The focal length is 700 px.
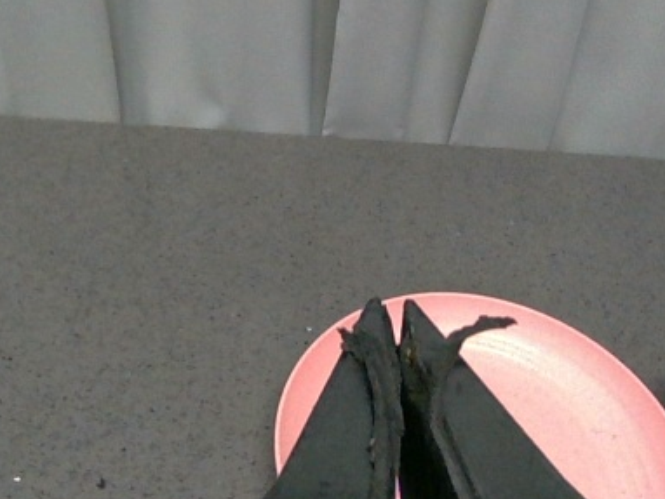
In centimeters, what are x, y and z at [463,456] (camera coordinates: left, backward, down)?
(-1.3, -7.2, 2.1)

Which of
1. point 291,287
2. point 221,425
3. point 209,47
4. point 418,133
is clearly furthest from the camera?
point 418,133

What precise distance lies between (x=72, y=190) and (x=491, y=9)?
0.393 meters

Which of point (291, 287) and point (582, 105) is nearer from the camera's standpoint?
point (291, 287)

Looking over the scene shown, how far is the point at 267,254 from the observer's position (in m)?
0.539

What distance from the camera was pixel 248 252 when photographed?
53.9 centimetres

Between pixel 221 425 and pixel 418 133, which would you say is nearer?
pixel 221 425

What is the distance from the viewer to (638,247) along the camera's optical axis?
0.588 m

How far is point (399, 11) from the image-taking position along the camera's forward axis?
23.62 inches

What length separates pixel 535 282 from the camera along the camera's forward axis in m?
0.542

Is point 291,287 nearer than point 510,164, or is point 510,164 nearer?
point 291,287

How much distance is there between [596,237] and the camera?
1.948ft

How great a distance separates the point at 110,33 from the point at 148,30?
1.38 inches

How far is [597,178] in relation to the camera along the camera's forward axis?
2.192ft

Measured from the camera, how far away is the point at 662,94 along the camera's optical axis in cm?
66.3

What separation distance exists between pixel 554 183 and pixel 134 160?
1.277 feet

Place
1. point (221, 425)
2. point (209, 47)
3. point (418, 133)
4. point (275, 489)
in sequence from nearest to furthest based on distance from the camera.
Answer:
point (275, 489) < point (221, 425) < point (209, 47) < point (418, 133)

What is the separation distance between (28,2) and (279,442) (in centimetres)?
46.2

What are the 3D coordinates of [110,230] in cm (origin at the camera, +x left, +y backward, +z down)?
(17.6, -54.8, -1.5)

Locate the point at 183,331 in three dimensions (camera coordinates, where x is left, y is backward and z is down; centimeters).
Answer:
(10.0, -47.1, 5.5)

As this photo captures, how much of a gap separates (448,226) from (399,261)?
0.224ft

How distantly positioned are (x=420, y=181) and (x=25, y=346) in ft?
1.175

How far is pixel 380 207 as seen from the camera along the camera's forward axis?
1.964ft
